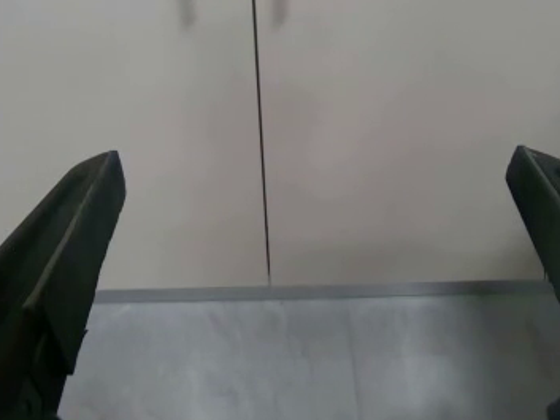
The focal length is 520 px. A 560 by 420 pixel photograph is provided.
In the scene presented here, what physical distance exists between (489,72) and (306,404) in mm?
549

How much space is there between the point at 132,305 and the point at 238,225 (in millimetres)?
347

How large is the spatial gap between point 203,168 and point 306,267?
245 millimetres

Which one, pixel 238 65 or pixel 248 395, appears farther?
pixel 248 395

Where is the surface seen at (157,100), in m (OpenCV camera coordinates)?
(-0.127, -0.115, 0.536)

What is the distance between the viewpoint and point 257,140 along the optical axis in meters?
0.580

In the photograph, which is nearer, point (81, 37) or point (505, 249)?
point (81, 37)

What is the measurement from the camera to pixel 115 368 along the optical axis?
0.848 meters

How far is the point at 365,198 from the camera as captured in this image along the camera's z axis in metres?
0.659

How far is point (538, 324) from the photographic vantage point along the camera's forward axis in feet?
2.883

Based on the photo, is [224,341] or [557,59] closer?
[557,59]

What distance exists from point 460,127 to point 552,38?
127 millimetres

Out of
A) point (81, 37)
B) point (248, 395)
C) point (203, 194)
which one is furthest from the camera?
point (248, 395)

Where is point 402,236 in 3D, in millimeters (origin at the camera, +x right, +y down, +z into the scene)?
(170, 36, 721)

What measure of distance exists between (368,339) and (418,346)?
8.1 cm

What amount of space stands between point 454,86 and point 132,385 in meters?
0.652

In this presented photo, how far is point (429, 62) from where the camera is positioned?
0.510 m

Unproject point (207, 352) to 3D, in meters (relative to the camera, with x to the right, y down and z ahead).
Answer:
(-0.120, 0.235, 0.865)

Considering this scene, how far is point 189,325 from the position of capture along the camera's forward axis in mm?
900

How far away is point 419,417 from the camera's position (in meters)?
0.782

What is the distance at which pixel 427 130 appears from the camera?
57.6 centimetres

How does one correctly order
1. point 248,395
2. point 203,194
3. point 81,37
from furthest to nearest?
point 248,395 > point 203,194 > point 81,37

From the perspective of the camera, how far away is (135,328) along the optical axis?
896 mm
